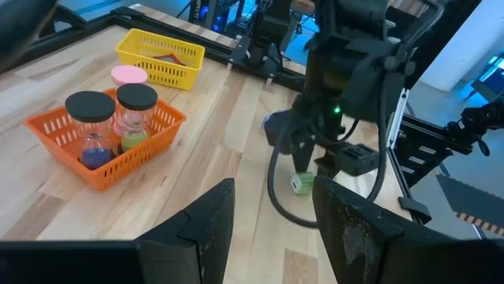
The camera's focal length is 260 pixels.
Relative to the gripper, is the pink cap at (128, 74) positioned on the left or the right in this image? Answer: left
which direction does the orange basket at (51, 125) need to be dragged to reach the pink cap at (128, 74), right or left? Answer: right
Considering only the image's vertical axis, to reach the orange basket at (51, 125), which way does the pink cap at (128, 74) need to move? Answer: down
